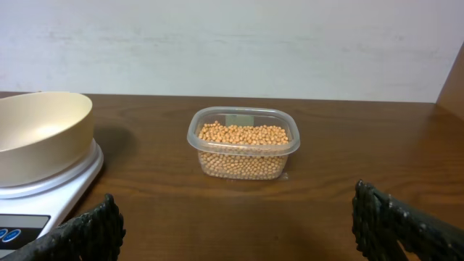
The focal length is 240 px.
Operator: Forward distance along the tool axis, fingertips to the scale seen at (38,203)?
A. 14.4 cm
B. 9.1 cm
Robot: A
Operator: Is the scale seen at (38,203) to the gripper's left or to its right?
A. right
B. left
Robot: B
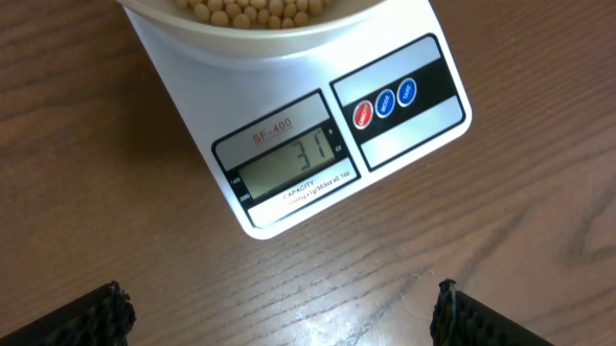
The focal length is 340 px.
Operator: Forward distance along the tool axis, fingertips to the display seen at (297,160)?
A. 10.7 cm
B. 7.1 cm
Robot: A
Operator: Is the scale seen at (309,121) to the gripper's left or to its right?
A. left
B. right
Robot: B
